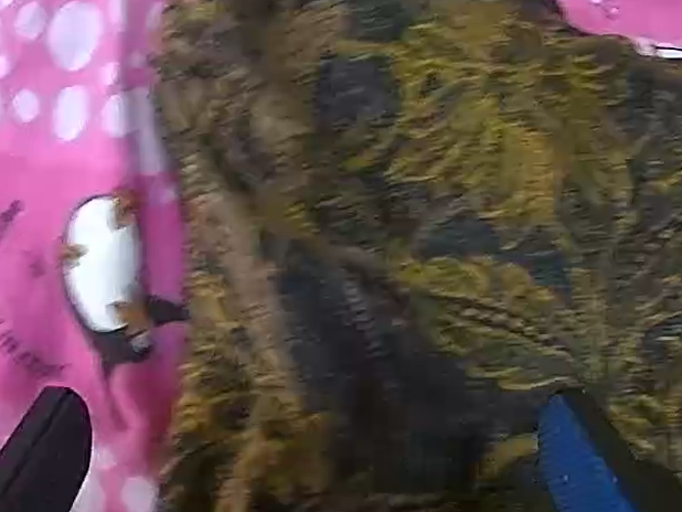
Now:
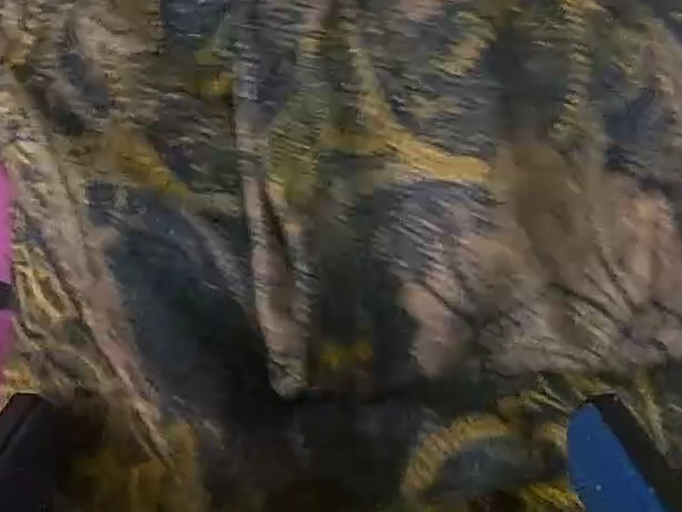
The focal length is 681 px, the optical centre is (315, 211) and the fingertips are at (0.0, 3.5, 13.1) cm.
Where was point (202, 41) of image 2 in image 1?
[347, 126]
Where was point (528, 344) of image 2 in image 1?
[588, 380]
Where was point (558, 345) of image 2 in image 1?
[612, 384]
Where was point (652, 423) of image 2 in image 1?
[676, 455]
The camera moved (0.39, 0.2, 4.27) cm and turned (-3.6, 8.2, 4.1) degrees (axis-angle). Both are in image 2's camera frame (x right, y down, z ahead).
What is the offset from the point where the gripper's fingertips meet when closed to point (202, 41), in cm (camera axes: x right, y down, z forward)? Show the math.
Match in image 1: (347, 126)
Lens distortion: too large to triangulate
Estimated depth ≈ 14.0 cm
Right of the camera = (x - centre x) × depth / focal length = (202 - 315) × 14.0 / 681 = -2.3 cm
Down from the camera = (y - centre y) × depth / focal length = (41 - 211) × 14.0 / 681 = -3.5 cm
Offset = (right, down, depth) - fingertips = (-2.3, -3.5, 14.0) - (0.0, 3.5, 13.1) = (-2.3, -7.0, 0.9) cm
Between the fingers? no
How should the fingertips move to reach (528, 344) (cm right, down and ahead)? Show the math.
Match in image 1: (588, 380)
Lens distortion: too large to triangulate
Estimated depth ≈ 13.7 cm
Right of the camera ≈ 4.5 cm
Down from the camera ≈ 2.8 cm
Offset = (right, down, depth) - fingertips = (4.5, 2.8, 13.7) - (0.0, 3.5, 13.1) = (4.5, -0.7, 0.6) cm
Between the fingers? maybe
